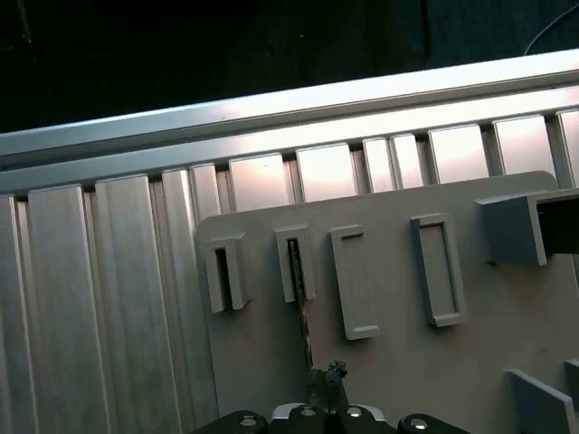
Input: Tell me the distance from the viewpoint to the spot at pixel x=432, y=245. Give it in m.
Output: 0.192 metres.
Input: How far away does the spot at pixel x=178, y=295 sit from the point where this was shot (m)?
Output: 0.201 metres.
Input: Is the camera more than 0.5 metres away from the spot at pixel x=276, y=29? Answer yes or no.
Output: Yes.
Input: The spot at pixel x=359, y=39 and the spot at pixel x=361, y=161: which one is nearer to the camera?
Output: The spot at pixel x=361, y=161.
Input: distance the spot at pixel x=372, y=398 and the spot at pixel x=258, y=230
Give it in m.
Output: 0.113 metres.
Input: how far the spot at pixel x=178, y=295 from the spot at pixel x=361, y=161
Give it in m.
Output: 0.130 metres.
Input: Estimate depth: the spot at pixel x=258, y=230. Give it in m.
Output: 0.200 metres.
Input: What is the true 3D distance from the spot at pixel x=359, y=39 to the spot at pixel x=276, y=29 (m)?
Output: 0.231 metres.
